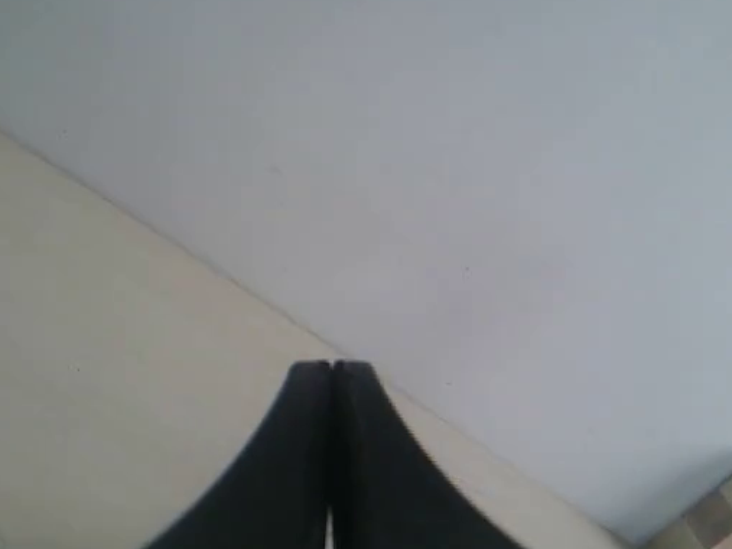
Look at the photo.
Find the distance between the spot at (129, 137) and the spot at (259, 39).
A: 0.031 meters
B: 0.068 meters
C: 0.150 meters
C: 0.150 meters
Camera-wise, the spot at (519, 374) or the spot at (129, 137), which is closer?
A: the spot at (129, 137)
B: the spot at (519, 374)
A: the spot at (129, 137)
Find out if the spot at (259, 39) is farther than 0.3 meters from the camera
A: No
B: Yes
B: Yes
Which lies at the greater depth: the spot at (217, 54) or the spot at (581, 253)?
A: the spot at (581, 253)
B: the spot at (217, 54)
A: the spot at (581, 253)
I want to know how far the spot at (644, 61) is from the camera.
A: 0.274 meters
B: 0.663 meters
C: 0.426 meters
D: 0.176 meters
B: 0.663 meters
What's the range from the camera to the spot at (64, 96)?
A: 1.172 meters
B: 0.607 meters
B: 0.607 meters
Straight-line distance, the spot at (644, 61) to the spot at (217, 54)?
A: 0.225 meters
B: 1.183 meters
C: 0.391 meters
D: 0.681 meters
C: 0.391 meters
